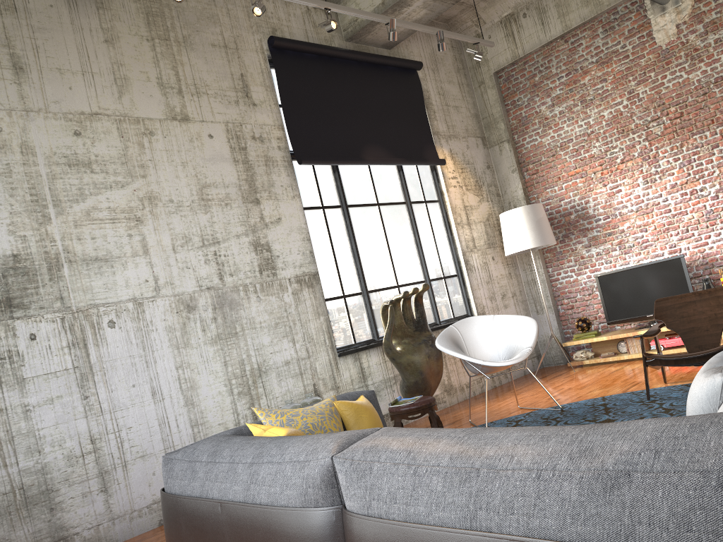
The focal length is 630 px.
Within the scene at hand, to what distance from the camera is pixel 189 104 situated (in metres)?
6.07

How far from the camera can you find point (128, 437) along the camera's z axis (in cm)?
506

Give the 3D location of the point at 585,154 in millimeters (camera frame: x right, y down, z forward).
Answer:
(3009, -1830, 8401)

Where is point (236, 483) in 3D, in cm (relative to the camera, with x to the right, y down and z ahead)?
(-48, 74, 240)

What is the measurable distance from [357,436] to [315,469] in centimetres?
18

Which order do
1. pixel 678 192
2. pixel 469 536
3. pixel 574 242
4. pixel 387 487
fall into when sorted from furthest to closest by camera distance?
1. pixel 574 242
2. pixel 678 192
3. pixel 387 487
4. pixel 469 536

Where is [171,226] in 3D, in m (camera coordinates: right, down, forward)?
(-1.73, -0.59, 5.68)

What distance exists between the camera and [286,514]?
82.6 inches

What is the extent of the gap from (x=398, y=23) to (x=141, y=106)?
9.51 feet

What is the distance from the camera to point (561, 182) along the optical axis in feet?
28.5

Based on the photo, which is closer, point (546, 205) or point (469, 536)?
point (469, 536)

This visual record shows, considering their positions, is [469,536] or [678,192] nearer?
[469,536]

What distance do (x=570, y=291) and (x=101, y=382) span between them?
249 inches

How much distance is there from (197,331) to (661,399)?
4075 mm

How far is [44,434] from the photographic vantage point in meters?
4.66

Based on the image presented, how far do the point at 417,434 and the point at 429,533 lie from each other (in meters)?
0.33

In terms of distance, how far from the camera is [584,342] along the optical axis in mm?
8135

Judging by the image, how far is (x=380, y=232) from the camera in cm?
762

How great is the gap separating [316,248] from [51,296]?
2827 millimetres

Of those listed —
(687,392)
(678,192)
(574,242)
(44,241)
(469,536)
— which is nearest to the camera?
(469,536)

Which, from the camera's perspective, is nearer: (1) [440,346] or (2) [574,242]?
(1) [440,346]

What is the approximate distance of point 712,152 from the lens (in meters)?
7.29

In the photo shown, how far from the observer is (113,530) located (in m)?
4.84
